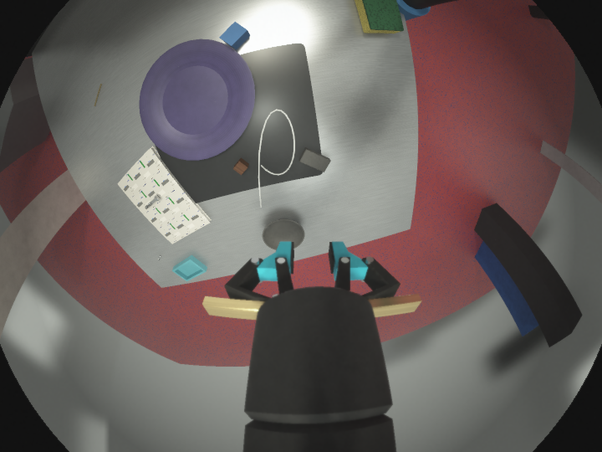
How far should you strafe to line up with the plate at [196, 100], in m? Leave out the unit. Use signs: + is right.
-0.188
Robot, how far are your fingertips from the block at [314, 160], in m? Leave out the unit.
0.267
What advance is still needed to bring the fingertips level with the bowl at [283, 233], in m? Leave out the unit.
0.286
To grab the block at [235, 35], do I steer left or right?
left
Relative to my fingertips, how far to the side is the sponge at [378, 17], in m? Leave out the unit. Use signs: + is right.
0.116
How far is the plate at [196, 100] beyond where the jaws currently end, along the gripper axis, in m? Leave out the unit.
0.244
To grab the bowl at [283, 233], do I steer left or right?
left
